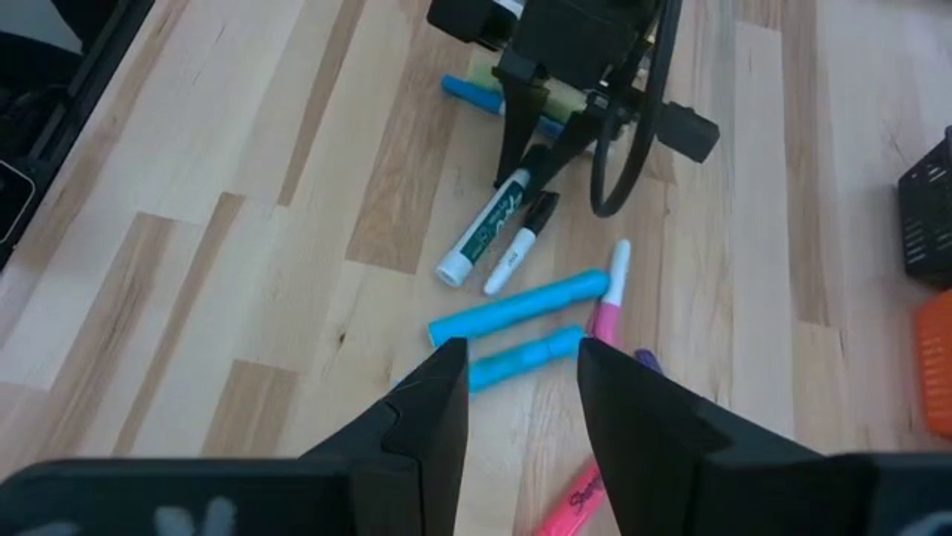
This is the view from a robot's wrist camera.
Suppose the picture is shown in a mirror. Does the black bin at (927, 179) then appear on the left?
yes
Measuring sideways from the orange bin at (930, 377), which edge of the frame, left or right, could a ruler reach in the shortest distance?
right
